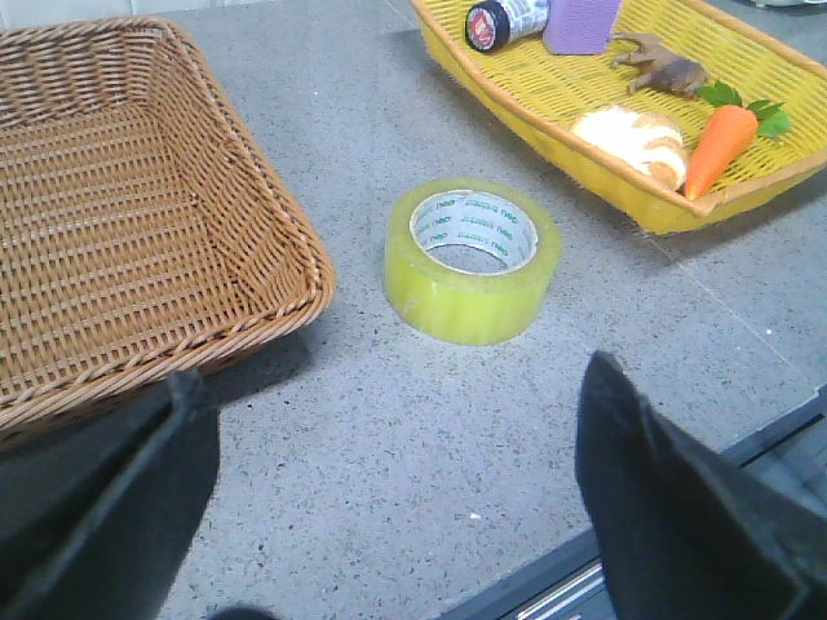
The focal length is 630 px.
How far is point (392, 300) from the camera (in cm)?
40.8
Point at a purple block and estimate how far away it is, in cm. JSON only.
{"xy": [582, 25], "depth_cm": 64.4}
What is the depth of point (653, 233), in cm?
49.0
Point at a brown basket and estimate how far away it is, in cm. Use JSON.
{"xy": [159, 252], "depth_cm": 40.5}
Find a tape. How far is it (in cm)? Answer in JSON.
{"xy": [460, 306], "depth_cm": 37.3}
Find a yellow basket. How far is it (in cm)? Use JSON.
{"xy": [535, 91], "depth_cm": 61.2}
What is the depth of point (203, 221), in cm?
42.8
